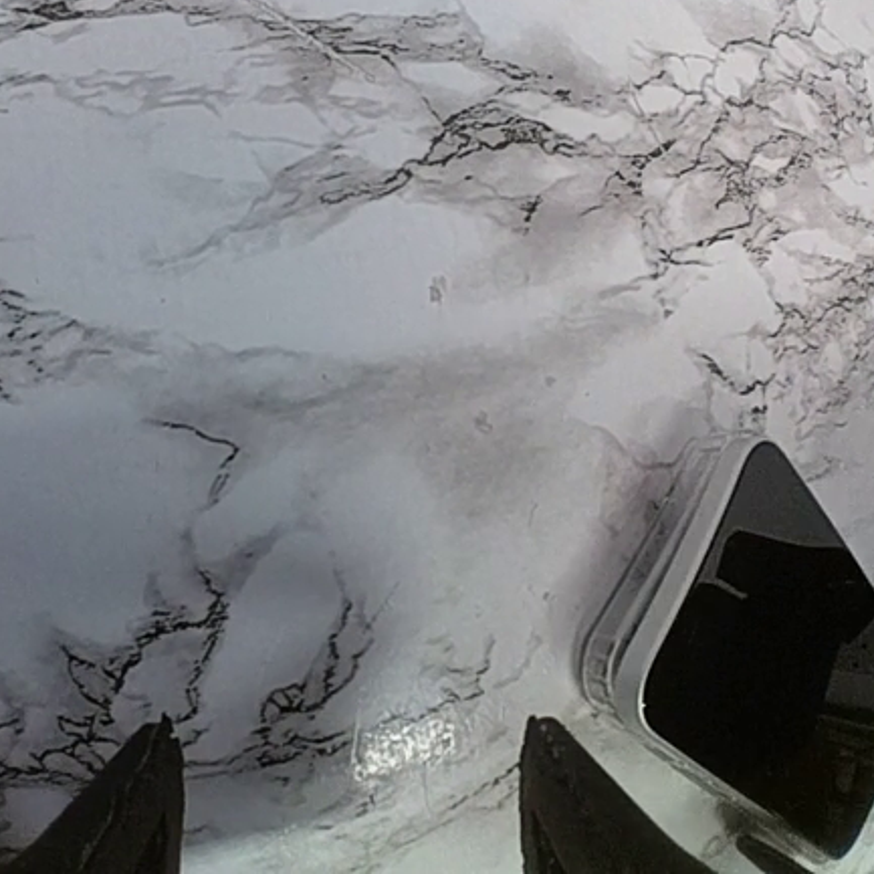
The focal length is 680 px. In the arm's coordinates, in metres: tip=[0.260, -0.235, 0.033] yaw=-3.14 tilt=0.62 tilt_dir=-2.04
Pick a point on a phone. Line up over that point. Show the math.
Phone: pixel (745, 646)
Going straight down, the gripper lands at: (305, 705)
Gap right in the image ≈ 0.092 m
Gap up in the image ≈ 0.002 m
Image right, in the arm's axes = (cos(yaw), sin(yaw)) = (cos(-3.14), sin(-3.14)) = (-1.000, -0.002)
Image up, in the arm's axes = (-sin(yaw), cos(yaw)) = (0.002, -1.000)
Move = gap right × image right + gap up × image up = 0.092 × (-1.000, -0.002) + 0.002 × (0.002, -1.000) = (-0.092, -0.002) m
Goal = tip + move = (0.260, -0.235) + (-0.092, -0.002) = (0.168, -0.237) m
Distance to move = √((-0.092)² + (-0.002)²) = 0.092 m
Lined up before moving (within 0.02 m)? 0.092 ≥ 0.02, so no
